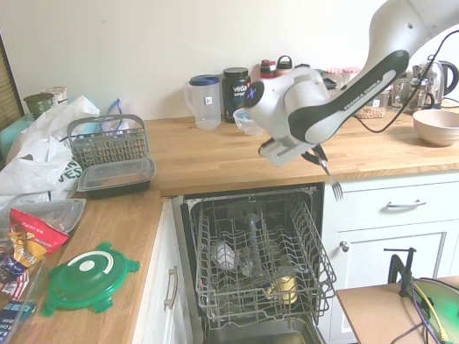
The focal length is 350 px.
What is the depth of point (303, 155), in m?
0.93
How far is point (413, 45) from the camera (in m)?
0.62
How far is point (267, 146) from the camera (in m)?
0.89
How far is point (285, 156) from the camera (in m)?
0.91
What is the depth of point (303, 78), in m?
0.74
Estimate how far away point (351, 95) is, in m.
0.65
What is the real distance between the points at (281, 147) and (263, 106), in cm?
17.8
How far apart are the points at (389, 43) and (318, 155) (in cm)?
39.5
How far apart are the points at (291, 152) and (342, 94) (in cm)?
28.4
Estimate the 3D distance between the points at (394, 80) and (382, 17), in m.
0.12
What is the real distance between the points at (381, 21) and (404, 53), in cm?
7.4
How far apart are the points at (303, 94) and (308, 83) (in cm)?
3.1
